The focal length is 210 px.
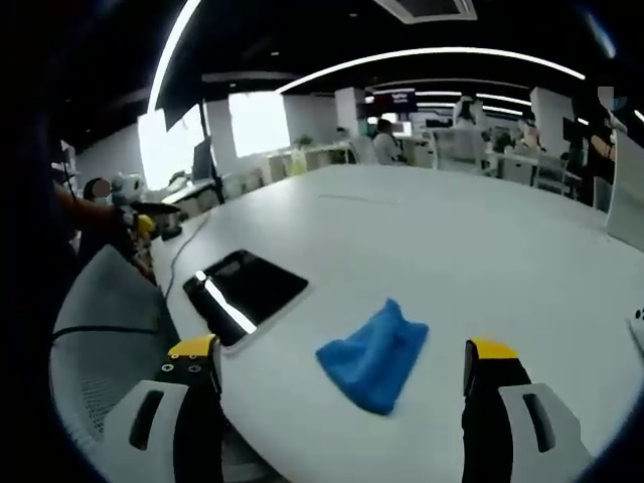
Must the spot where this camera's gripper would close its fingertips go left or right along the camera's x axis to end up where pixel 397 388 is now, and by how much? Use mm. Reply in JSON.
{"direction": "right", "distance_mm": 48}

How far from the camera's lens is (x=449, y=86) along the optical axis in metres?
3.477

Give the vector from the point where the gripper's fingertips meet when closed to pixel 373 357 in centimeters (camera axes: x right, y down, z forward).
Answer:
(2.8, 5.1, 5.2)

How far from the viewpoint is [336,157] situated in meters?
4.291

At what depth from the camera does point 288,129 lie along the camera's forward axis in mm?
4888

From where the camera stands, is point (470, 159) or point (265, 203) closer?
point (265, 203)

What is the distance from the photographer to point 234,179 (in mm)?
3682

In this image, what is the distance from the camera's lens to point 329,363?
187 mm

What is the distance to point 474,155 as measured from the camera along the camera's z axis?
1370 millimetres

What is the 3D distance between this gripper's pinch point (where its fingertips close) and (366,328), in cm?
9.9

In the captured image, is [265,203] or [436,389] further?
[265,203]

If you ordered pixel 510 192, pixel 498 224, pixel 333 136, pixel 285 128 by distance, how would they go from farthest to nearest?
1. pixel 333 136
2. pixel 285 128
3. pixel 510 192
4. pixel 498 224

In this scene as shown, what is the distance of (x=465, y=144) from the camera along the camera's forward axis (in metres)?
1.378

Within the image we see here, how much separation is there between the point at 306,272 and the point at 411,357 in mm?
213

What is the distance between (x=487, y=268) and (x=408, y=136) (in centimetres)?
312.1

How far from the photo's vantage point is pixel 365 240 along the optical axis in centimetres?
40.7

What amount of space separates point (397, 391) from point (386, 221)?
1.236 feet

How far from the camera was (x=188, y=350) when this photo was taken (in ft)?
0.258

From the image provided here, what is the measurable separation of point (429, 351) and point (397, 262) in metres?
0.170

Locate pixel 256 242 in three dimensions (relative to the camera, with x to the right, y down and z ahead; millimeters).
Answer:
(-175, -9, 469)

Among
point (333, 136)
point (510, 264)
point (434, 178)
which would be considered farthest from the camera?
point (333, 136)

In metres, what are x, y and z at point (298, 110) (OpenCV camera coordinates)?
(-0.920, -3.707, 4.893)

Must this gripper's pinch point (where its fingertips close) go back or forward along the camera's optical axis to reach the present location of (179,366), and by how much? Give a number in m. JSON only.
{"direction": "back", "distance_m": 0.065}

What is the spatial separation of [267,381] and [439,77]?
5.837 meters

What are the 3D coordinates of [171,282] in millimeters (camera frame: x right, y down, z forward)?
(-350, 79, 361)

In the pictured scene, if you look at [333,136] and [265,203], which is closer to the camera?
[265,203]

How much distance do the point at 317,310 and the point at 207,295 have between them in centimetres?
19.6
